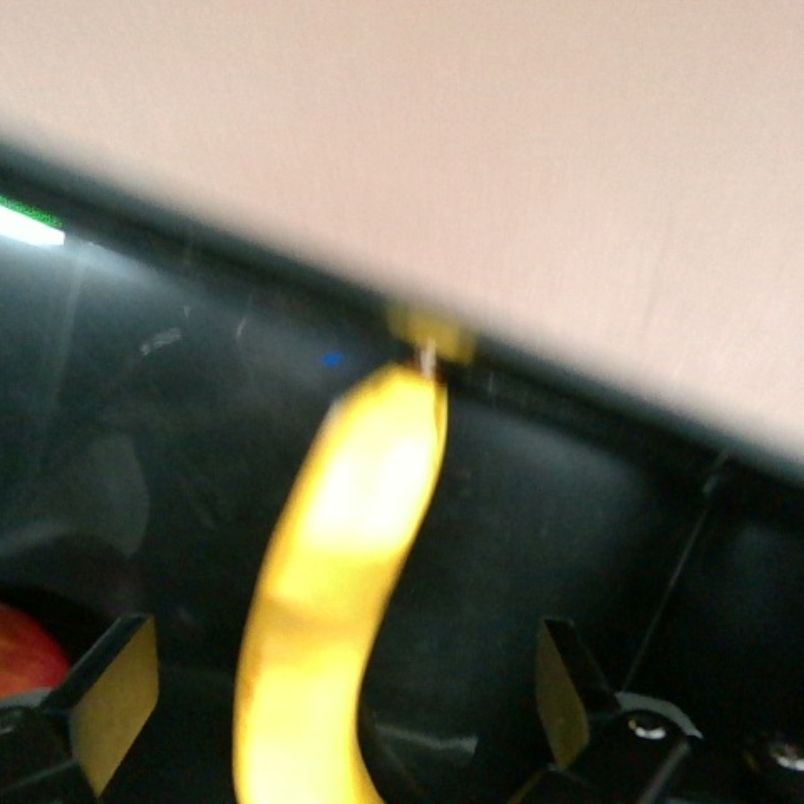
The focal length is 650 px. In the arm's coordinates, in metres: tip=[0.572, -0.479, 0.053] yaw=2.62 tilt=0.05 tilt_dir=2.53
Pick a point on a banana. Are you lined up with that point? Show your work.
Banana: pixel (340, 570)
Spot straight below the gripper: (347, 623)
Gap right in the image ≈ -0.001 m
Gap up in the image ≈ 0.016 m
Image right, in the arm's axes = (cos(yaw), sin(yaw)) = (cos(2.62), sin(2.62)) = (-0.867, 0.498)
Image up, in the arm's axes = (-sin(yaw), cos(yaw)) = (-0.498, -0.867)
Move = gap right × image right + gap up × image up = -0.001 × (-0.867, 0.498) + 0.016 × (-0.498, -0.867) = (-0.007, -0.014) m
New position = tip + move = (0.572, -0.479) + (-0.007, -0.014) = (0.565, -0.493) m
Length of the move = √((-0.007)² + (-0.014)²) = 0.016 m
Lined up (within 0.02 m)? 0.016 < 0.02, so yes
